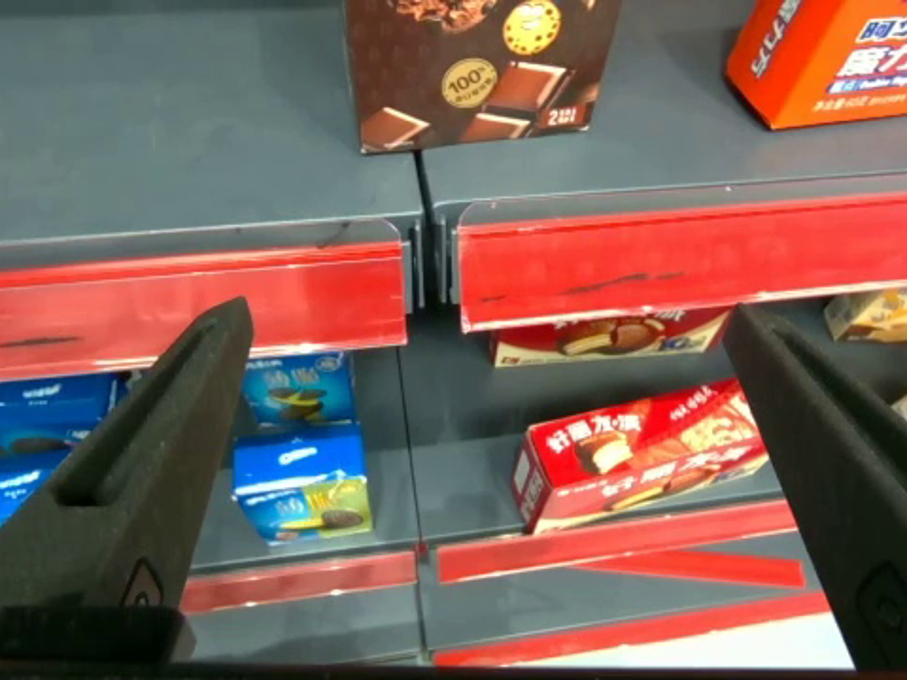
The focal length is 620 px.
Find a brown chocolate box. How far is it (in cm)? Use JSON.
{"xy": [471, 67], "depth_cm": 20.1}
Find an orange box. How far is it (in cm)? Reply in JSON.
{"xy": [896, 57], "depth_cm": 21.5}
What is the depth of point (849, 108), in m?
0.230
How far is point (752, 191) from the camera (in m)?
0.216
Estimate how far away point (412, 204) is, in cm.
20.8
